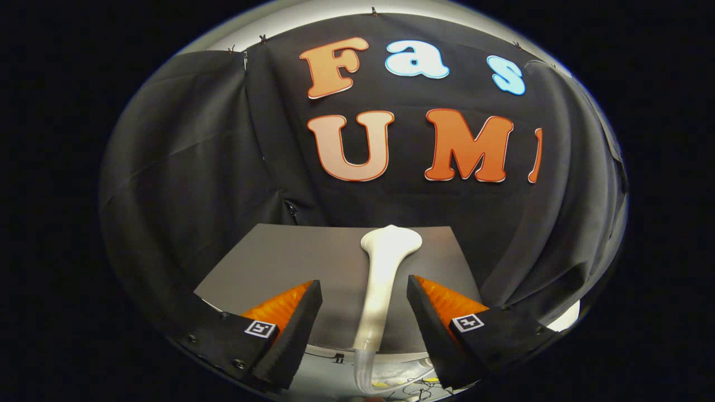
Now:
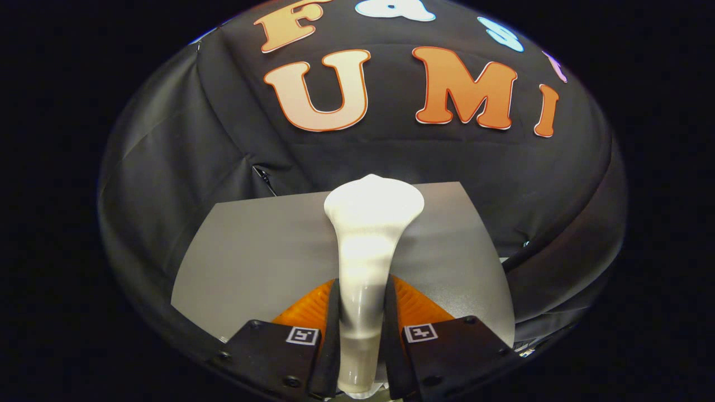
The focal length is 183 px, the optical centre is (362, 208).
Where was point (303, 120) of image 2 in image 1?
[335, 169]
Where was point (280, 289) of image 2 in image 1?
[318, 280]
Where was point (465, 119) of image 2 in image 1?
[464, 176]
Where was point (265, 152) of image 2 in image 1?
[296, 189]
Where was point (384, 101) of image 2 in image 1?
[400, 159]
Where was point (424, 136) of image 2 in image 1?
[430, 190]
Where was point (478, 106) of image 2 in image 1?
[476, 163]
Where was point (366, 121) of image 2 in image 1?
[385, 176]
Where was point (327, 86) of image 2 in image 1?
[357, 141]
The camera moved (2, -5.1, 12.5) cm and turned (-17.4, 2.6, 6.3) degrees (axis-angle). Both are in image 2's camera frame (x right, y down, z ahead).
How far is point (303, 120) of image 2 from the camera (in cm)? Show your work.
In image 1: (335, 169)
Lens distortion: too large to triangulate
Depth ≈ 56.6 cm
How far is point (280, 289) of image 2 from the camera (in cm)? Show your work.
In image 1: (318, 280)
Lens distortion: too large to triangulate
Depth ≈ 17.5 cm
